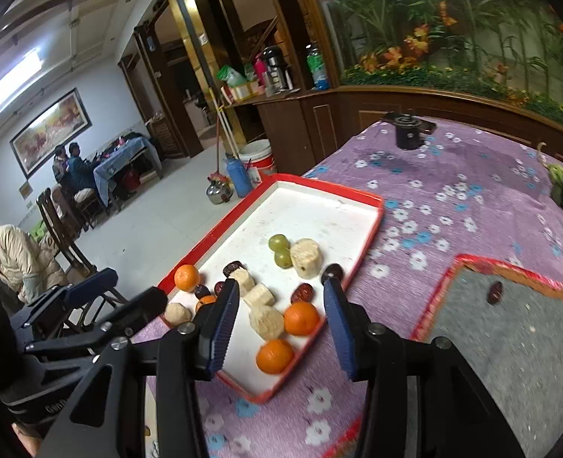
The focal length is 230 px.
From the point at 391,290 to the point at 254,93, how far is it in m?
1.943

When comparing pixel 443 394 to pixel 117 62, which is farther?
pixel 117 62

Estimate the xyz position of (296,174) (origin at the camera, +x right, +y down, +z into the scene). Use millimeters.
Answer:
(122, -433, 1811)

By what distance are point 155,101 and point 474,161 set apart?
190.24 inches

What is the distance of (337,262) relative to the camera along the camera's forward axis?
0.897 feet

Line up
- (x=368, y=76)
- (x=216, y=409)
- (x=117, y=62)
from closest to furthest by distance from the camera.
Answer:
(x=216, y=409) < (x=368, y=76) < (x=117, y=62)

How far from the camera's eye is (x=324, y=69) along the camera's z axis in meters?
1.171

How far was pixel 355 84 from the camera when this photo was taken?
1167 mm

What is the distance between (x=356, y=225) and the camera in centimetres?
31.1

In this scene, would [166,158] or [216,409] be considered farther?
[166,158]

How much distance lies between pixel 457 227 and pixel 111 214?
12.574 ft

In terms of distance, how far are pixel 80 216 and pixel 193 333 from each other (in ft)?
13.178

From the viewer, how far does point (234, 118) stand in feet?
6.295

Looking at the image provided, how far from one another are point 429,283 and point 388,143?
37.8cm

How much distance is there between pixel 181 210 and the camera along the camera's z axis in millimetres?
2172

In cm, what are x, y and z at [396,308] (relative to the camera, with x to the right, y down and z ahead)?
(11.9, 8.3, 21.1)

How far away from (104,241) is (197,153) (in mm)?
2032

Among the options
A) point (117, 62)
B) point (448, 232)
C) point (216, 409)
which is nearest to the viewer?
point (216, 409)

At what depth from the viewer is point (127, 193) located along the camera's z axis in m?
3.049

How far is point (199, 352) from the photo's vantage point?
0.066 metres

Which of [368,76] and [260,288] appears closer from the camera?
[260,288]

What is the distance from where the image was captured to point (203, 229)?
1.808 m

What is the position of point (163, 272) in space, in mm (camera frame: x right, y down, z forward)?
(-873, 323, 1552)
